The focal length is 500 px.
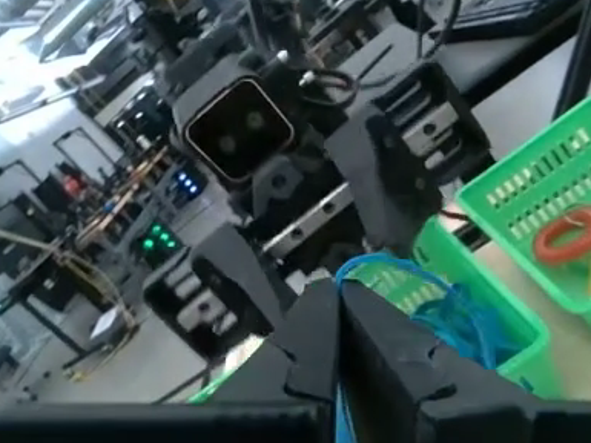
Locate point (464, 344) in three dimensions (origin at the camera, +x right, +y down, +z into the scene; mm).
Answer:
(91, 66, 271)

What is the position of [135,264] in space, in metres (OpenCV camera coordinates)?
(-1.529, 0.410, 4.748)

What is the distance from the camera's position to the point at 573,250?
0.924 ft

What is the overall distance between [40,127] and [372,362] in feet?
18.128

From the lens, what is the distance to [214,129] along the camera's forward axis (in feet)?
0.784

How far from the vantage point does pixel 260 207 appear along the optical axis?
0.248 meters

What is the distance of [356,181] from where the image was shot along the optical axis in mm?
197

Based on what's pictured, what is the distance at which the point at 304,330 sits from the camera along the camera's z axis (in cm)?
7.9

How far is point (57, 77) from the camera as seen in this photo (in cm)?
486.4

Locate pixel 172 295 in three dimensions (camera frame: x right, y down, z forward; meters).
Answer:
(-0.062, 0.037, 0.249)

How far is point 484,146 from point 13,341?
5.475m

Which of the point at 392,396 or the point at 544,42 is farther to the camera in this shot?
the point at 544,42

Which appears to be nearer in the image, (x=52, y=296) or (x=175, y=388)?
(x=175, y=388)

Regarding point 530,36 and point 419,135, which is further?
point 530,36

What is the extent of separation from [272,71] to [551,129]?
0.196 meters

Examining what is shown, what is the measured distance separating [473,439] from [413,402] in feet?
0.050

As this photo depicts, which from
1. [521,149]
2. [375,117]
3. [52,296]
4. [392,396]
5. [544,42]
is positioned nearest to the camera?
[392,396]

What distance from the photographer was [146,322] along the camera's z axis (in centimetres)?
413.2

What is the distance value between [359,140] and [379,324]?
5.55 inches

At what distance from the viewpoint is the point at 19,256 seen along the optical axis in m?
4.106

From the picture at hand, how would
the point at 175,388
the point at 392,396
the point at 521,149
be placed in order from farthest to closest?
the point at 175,388 > the point at 521,149 > the point at 392,396

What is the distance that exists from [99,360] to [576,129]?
441.3cm

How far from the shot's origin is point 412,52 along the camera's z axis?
3.434 ft
